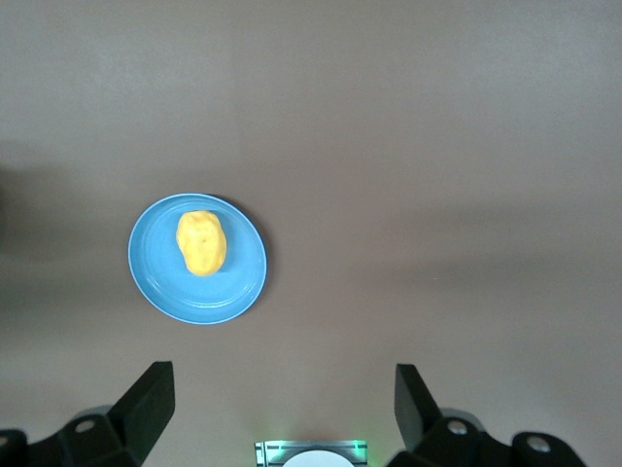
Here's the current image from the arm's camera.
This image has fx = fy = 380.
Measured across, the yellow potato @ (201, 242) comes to 6.0 cm.
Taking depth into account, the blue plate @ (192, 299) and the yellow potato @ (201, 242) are 12.1 cm apart.
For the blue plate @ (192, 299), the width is 19.8 cm.
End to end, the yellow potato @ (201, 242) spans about 8.5 cm.
